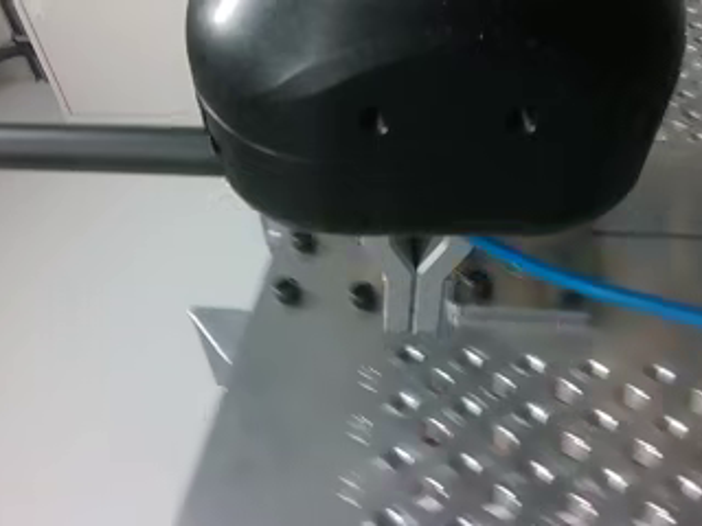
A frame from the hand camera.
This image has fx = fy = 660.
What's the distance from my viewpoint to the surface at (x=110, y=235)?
55.2 inches

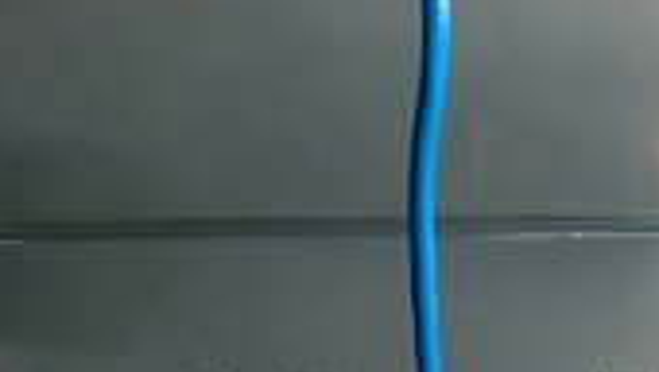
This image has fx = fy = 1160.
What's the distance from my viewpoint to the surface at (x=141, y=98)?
8.6 inches

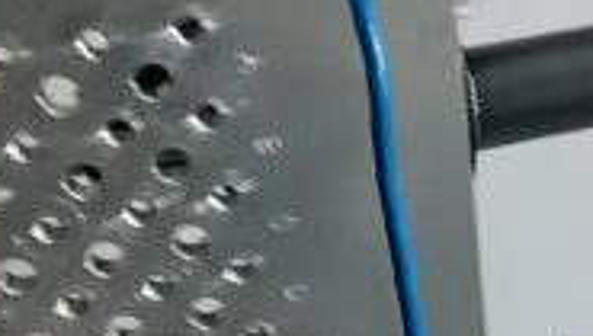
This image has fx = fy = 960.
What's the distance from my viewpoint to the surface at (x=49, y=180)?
9.0 inches

